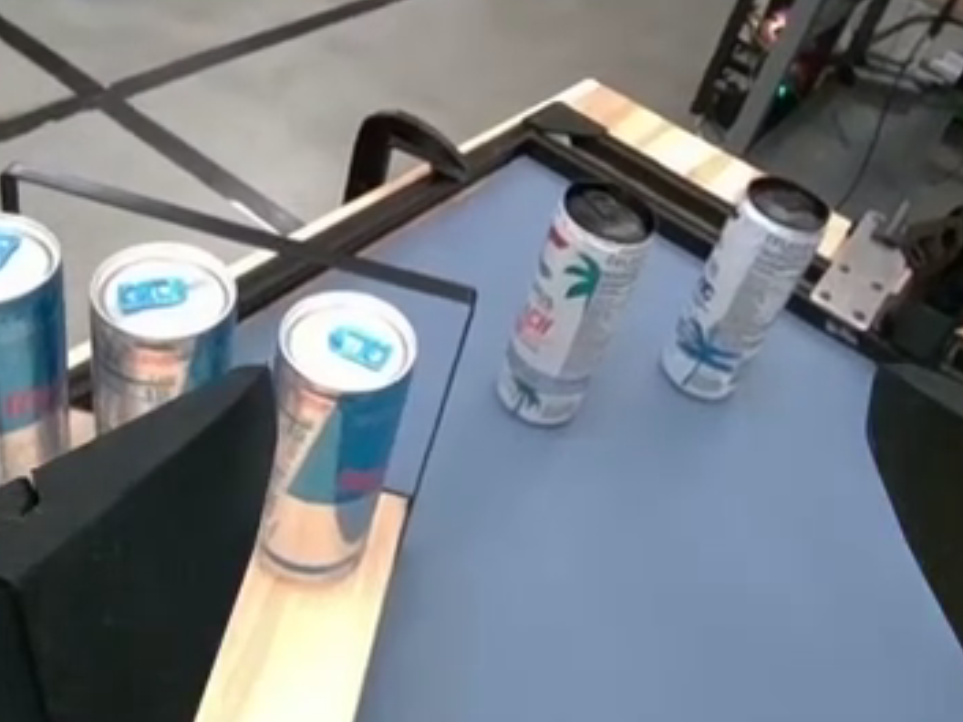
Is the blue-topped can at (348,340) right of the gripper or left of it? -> Left.
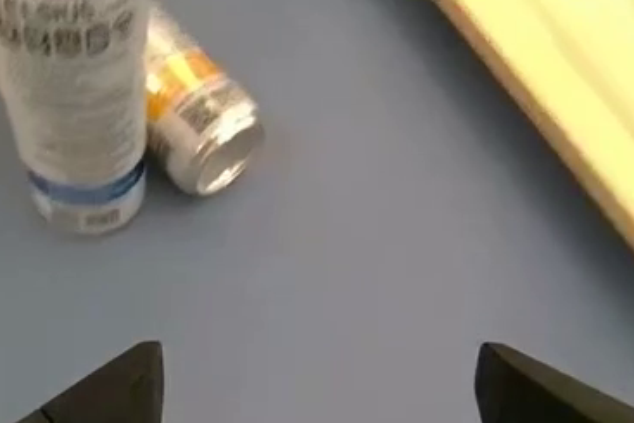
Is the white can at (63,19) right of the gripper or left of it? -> Left.
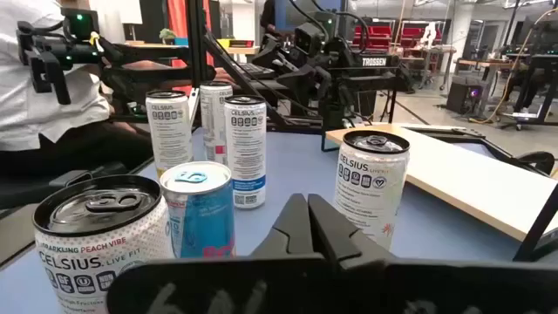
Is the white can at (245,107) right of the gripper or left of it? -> Left.
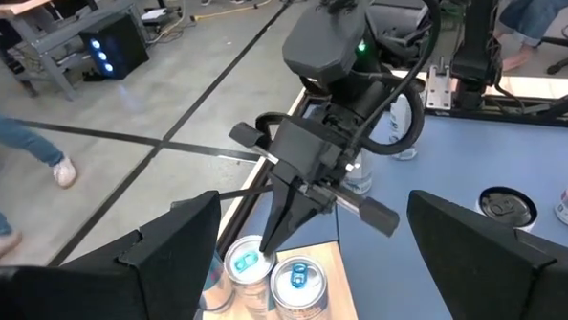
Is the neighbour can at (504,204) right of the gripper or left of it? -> Right.
